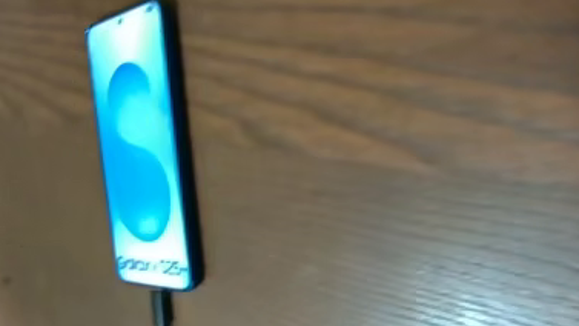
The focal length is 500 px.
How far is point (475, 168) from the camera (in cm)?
18.5
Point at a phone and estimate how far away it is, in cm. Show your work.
Pixel: (131, 39)
Edges: (128, 8), (163, 287)
Size in the image = sqrt((163 - 128)^2 + (287 - 8)^2) = 281 px
Real size: about 15.6 cm
Depth = focal length * real size / size in the image = 500 * 15.6 / 281 = 27.8 cm
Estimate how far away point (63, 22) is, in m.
0.322
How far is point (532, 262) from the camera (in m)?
0.178
